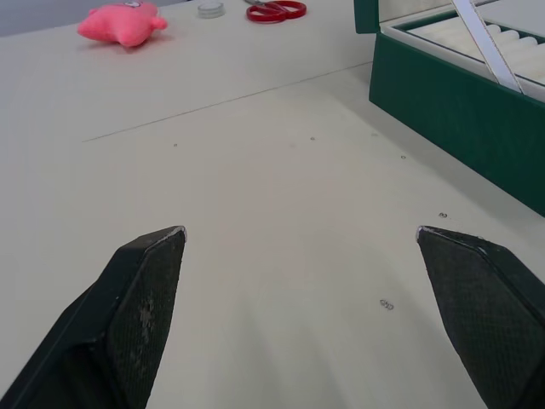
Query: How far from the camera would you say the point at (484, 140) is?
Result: 21 centimetres
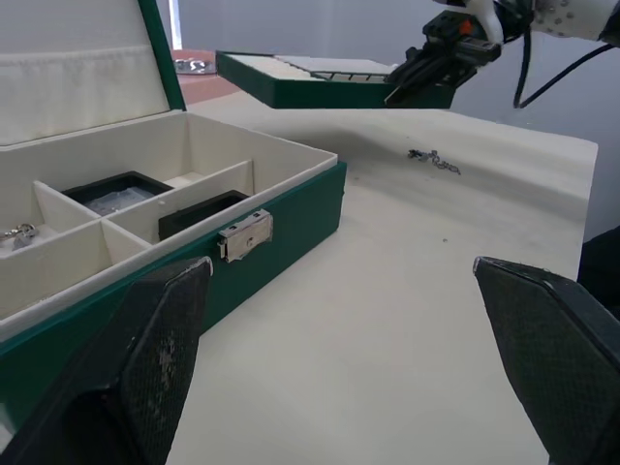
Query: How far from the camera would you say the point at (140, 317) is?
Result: 7 centimetres
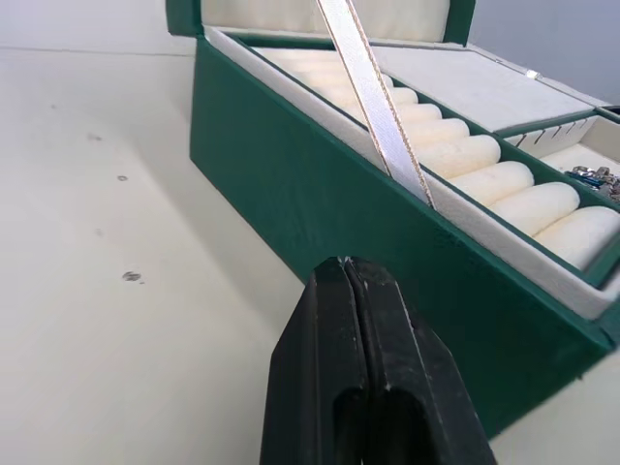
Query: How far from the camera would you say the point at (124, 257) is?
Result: 14 centimetres
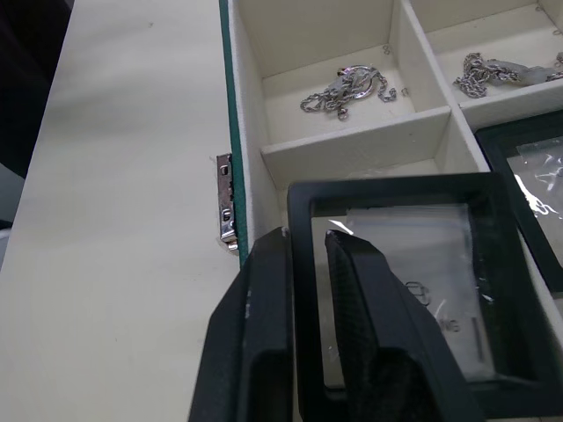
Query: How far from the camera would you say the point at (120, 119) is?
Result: 23 centimetres
